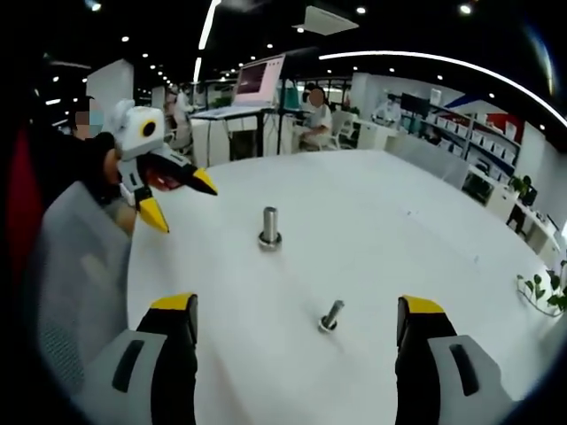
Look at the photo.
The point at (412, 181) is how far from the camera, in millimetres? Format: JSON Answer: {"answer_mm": 612}
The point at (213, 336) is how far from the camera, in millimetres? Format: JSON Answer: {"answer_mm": 161}
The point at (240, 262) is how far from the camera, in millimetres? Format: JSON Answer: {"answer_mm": 255}
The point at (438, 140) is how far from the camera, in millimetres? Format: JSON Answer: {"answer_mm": 3473}
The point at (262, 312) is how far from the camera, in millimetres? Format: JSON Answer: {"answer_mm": 196}
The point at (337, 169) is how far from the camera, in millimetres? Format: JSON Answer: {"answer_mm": 607}
